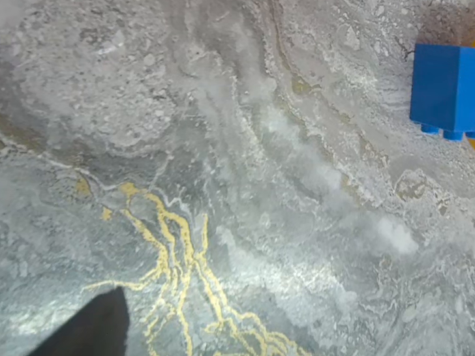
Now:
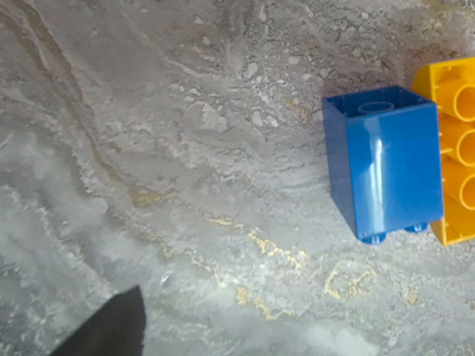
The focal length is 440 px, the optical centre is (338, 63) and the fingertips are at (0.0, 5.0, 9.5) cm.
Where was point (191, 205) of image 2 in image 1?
[327, 101]
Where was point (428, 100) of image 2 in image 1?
out of view
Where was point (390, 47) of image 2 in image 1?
[456, 20]
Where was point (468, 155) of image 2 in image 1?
out of view
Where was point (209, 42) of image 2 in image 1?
out of view
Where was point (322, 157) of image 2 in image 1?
[409, 87]
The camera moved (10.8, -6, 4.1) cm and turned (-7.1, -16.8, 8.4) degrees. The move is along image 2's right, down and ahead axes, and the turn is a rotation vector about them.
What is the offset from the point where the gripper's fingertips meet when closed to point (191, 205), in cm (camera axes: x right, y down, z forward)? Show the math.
Same point in image 1: (327, 101)
Lens distortion: small
Without the rotation = (327, 101) rotated by (7.1, 16.8, -8.4) degrees = (460, 38)
Shift in x = 460 - 191 = 269 px
Pixels from centre = 460 - 338 = 122 px
Depth = (focal length * move right - pixels from centre * move ahead) / shift = (440 * 10.8 - 122 * 4.1) / 269 = (4752 - 500.2) / 269 = 4251.8 / 269 = 15.8 cm
Right of the camera: about -5.3 cm
Down from the camera: about 4.8 cm
From the fingertips = (right, down, depth) - fingertips = (-5.3, 4.8, 15.8) - (0.0, 5.0, 9.5) = (-5.3, -0.2, 6.3) cm
Between the fingers? no
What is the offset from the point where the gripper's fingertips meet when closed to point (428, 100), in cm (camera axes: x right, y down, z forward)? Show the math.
Same point in image 1: out of view, so can't triangulate
Depth: about 14.9 cm
Right of the camera = (x - centre x) * depth / focal length = (428 - 338) * 14.9 / 440 = 3.0 cm
Down from the camera = (y - centre y) * depth / focal length = (100 - 63) * 14.9 / 440 = 1.3 cm
From the fingertips = (right, down, depth) - fingertips = (3.0, 1.3, 14.9) - (0.0, 5.0, 9.5) = (3.0, -3.7, 5.4) cm
Between the fingers? no
